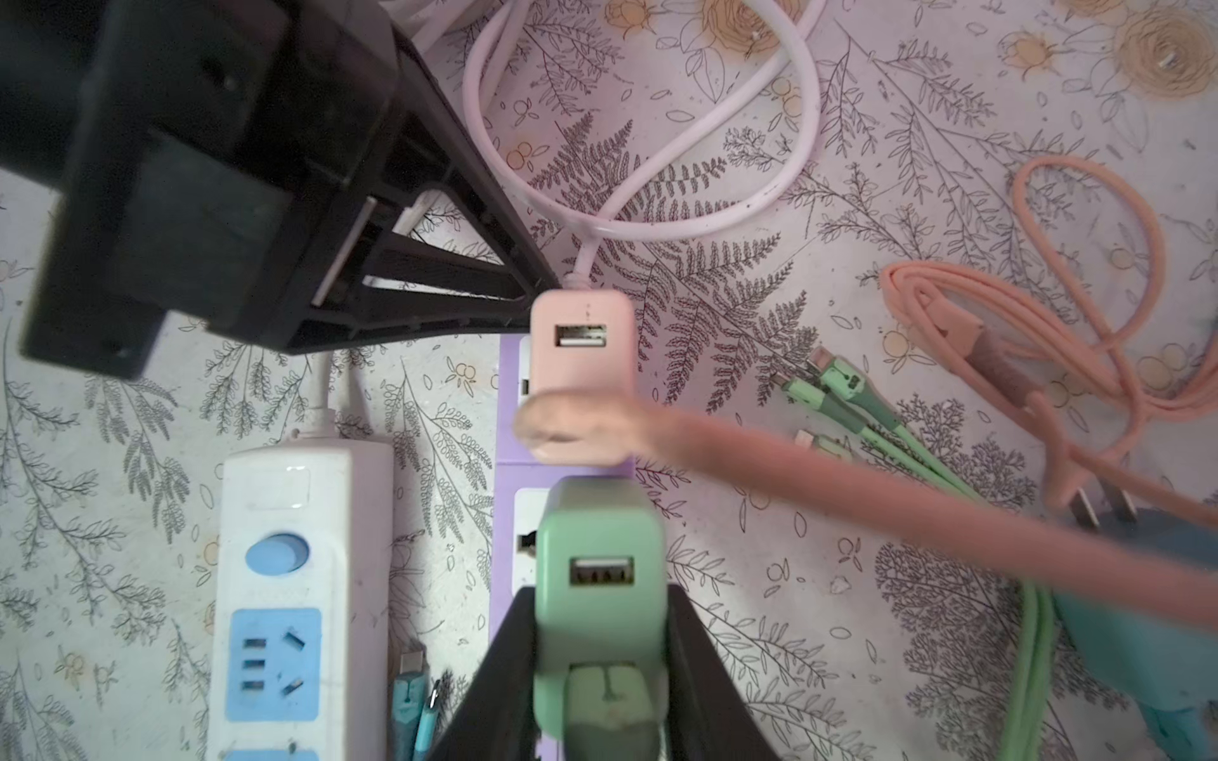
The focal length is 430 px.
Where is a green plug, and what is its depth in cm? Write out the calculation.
Pixel: (597, 553)
Opposite edges: (535, 618), (666, 618)
Size in the image = 666 - 535 = 131 px
Physical size ≈ 2.3 cm
Depth = focal length · physical size / size in the image = 430 · 2.3 / 131 = 7.5 cm
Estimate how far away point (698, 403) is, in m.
0.176
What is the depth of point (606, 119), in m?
0.194
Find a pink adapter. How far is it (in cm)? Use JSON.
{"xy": [584, 368], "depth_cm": 10.0}
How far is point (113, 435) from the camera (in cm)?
19.4
